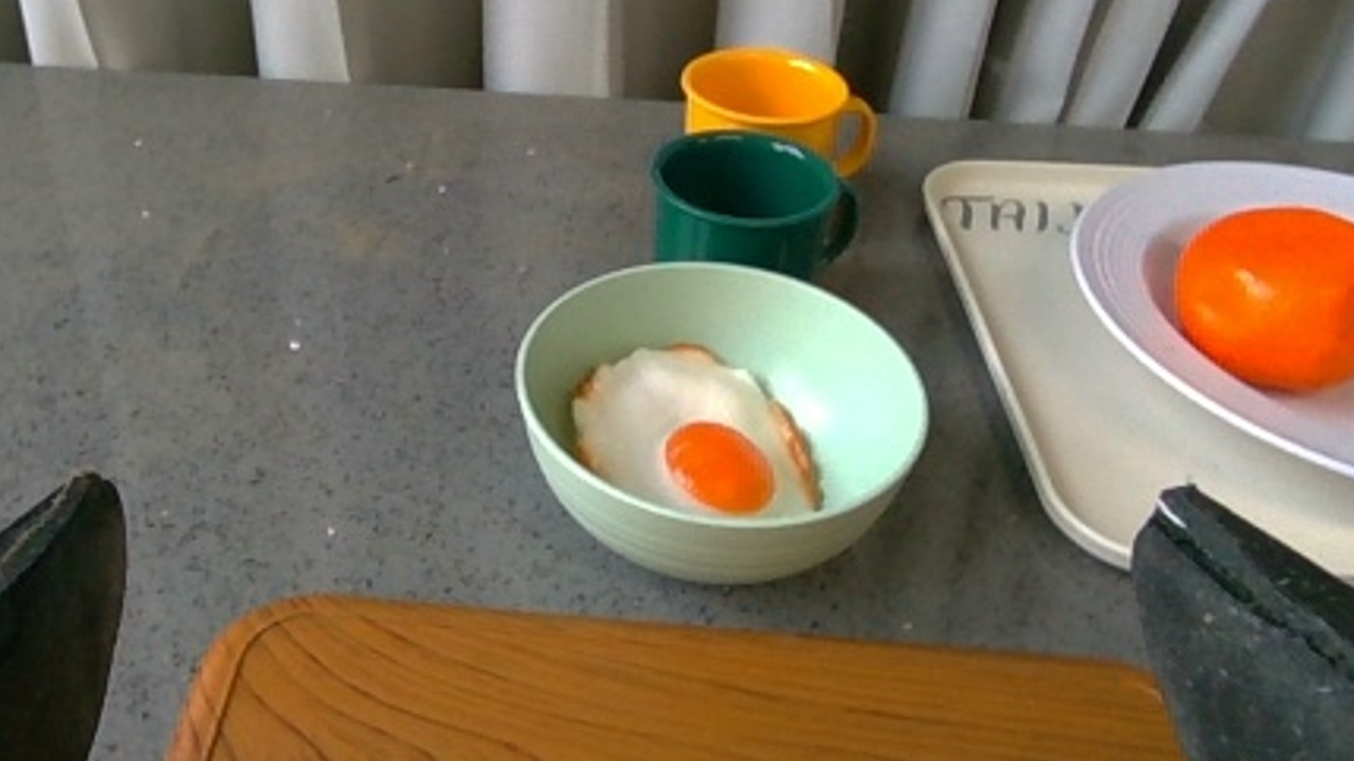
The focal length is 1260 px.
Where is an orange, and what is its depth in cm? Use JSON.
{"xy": [1282, 285], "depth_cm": 45.4}
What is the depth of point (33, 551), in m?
0.086
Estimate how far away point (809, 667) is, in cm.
36.1
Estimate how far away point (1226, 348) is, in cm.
47.3
